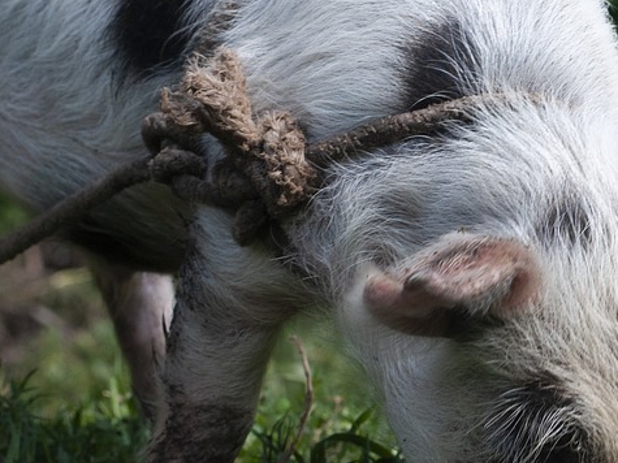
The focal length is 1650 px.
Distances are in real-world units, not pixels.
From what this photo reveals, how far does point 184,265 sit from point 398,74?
61 centimetres

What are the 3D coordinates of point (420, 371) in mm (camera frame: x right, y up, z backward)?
(203, -254, -3001)

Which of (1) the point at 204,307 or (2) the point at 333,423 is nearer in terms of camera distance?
(1) the point at 204,307

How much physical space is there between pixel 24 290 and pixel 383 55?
13.3 ft

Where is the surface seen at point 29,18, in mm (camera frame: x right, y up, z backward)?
(-618, 474, -3765)

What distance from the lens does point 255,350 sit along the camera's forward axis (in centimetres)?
330

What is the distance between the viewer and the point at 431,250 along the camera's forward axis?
8.95ft

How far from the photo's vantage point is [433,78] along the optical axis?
311 centimetres

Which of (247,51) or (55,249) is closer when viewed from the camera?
(247,51)

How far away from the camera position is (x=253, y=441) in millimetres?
3877

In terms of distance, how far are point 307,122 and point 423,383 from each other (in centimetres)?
55

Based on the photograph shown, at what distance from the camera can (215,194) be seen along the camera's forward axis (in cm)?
314

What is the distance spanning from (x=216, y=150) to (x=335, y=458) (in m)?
0.86

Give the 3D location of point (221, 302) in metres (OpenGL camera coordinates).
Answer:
(-0.17, -0.14, -3.26)

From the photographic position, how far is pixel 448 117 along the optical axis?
3.03 metres

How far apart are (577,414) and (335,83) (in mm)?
799

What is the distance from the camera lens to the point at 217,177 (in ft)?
10.3

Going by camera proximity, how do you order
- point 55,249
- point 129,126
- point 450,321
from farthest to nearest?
point 55,249 → point 129,126 → point 450,321

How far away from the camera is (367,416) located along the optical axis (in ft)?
12.4

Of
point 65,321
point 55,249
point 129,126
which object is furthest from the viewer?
point 65,321

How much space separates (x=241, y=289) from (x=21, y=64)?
2.91ft

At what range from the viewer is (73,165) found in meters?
3.74
